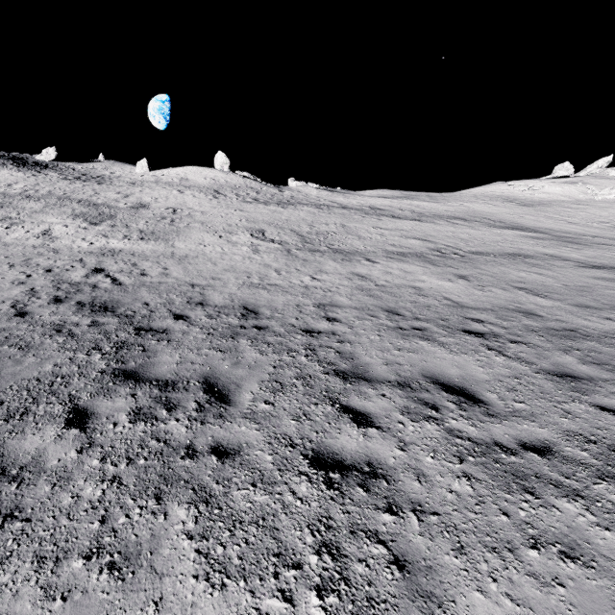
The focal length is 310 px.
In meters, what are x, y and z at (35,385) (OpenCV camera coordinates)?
(-4.58, 1.32, 5.16)

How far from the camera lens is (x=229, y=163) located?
1980 inches

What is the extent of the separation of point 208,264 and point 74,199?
79.3 ft

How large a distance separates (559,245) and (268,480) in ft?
84.8

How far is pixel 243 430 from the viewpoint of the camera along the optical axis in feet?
14.2

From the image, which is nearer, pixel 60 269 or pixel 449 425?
pixel 449 425

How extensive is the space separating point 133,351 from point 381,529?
5.69 meters

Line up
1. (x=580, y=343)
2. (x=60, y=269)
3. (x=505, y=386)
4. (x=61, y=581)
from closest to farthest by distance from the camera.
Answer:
(x=61, y=581), (x=505, y=386), (x=580, y=343), (x=60, y=269)

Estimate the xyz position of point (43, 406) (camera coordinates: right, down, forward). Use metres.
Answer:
(-4.00, 1.51, 4.66)

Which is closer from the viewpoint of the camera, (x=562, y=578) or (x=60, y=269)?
(x=562, y=578)

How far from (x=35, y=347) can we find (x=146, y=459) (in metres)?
4.69

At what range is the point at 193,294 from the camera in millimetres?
10305

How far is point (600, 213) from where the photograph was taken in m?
38.7

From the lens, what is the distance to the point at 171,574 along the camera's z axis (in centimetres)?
264

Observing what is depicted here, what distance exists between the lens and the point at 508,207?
42.1 meters

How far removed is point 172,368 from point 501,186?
67021mm

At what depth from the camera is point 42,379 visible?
5.36 metres

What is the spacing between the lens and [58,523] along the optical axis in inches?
119

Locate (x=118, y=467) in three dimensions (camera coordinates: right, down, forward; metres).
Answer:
(-2.25, 1.91, 3.67)

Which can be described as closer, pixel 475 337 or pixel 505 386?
pixel 505 386

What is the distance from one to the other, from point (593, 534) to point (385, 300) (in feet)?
25.0

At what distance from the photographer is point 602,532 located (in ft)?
10.0

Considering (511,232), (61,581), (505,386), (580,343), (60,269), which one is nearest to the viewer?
(61,581)
